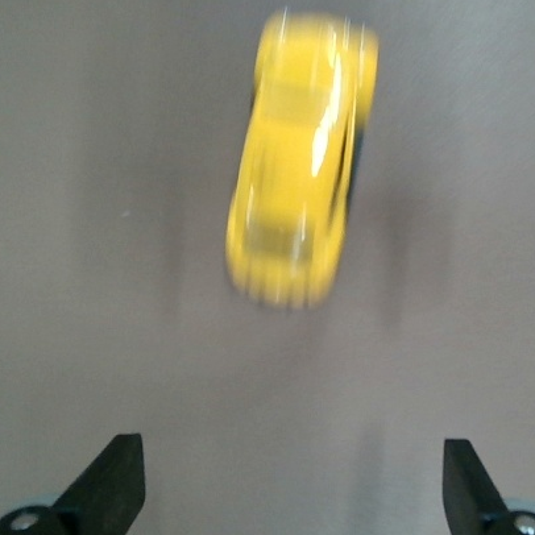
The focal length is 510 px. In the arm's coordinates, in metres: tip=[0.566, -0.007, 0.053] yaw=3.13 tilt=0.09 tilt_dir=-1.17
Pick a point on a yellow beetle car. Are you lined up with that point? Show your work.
Yellow beetle car: pixel (298, 158)
Going straight down, the gripper lands at: (309, 398)
Error right in the picture ≈ 0.002 m
Error up in the picture ≈ 0.092 m
Picture right, in the arm's axes = (cos(yaw), sin(yaw)) = (cos(3.13), sin(3.13)) = (-1.000, 0.012)
Picture up, in the arm's axes = (-sin(yaw), cos(yaw)) = (-0.012, -1.000)
Move = error right · picture right + error up · picture up = 0.002 · (-1.000, 0.012) + 0.092 · (-0.012, -1.000) = (-0.003, -0.092) m
New position = tip + move = (0.566, -0.007) + (-0.003, -0.092) = (0.563, -0.099) m
Distance to move = √((-0.003)² + (-0.092)²) = 0.092 m
Lined up (within 0.02 m)? 0.092 ≥ 0.02, so no
